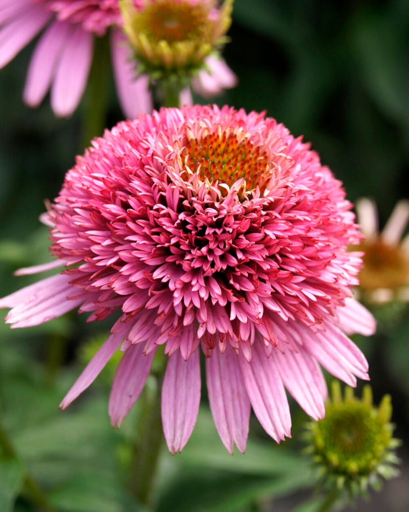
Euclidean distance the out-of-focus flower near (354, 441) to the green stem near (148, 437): 2.1 inches
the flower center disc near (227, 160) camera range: 8.0 inches
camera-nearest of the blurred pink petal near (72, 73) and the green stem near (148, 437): the green stem
